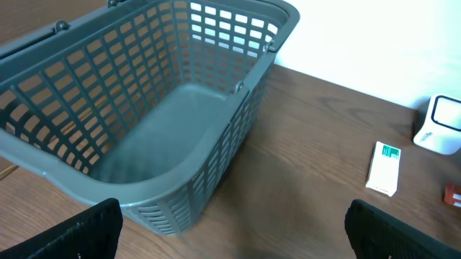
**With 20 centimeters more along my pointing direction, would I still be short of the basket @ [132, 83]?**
yes

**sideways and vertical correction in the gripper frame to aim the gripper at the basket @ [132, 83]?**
To line the gripper up with the basket @ [132, 83] in its own frame, it should move 0.204 meters left and 0.051 meters down.

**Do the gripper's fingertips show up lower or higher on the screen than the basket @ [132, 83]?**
The gripper's fingertips are lower in the photo.

